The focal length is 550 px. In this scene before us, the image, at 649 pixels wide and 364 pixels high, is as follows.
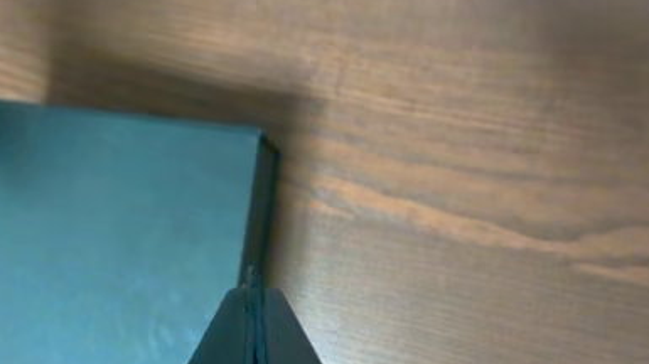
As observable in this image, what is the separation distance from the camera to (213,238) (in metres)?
0.305

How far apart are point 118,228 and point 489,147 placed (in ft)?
0.806

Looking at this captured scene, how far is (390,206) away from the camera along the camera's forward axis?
384 mm

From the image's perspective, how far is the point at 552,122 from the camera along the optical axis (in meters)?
0.382

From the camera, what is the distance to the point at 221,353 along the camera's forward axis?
0.231 ft

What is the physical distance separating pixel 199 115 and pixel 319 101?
90mm

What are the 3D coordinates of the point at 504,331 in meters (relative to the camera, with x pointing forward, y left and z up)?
(0.371, -0.111, -0.093)

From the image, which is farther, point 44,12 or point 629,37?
point 44,12

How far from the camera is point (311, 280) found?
38.2 cm

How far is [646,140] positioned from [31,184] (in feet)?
1.274

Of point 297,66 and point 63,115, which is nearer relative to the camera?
point 63,115

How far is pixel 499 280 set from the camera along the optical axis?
0.374 metres

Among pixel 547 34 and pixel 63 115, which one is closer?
pixel 63 115

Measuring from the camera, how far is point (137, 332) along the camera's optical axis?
30.3 centimetres

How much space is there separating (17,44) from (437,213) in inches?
14.04

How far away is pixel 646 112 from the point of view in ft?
1.240

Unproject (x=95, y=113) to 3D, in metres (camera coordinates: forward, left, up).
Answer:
(0.318, 0.141, 0.041)

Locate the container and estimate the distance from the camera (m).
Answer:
[90,270], 0.308 m
